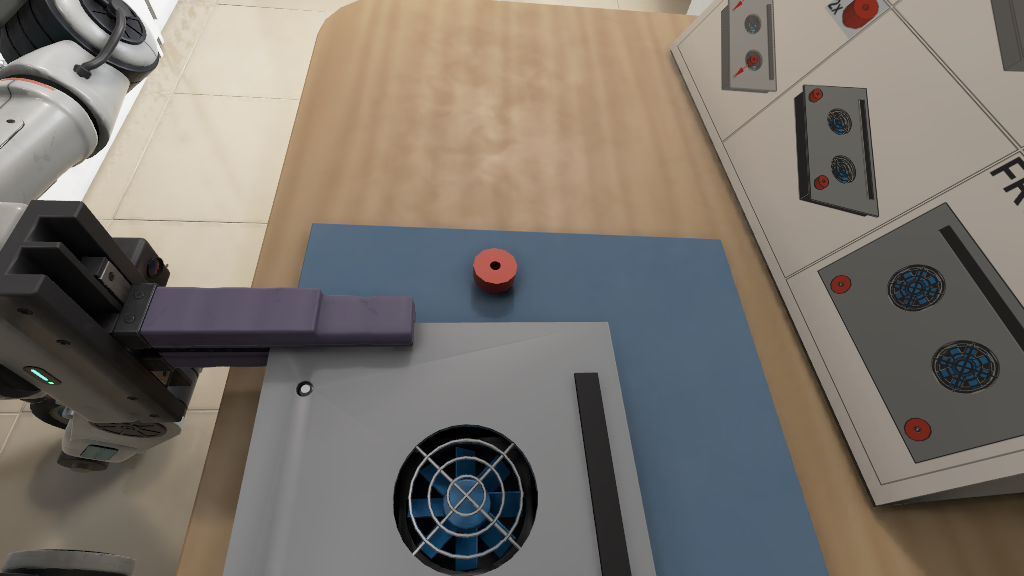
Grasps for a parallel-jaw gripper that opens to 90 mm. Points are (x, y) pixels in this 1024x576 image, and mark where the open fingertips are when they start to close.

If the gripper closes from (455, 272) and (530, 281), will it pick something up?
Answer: Yes

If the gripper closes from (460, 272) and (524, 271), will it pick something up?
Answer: Yes

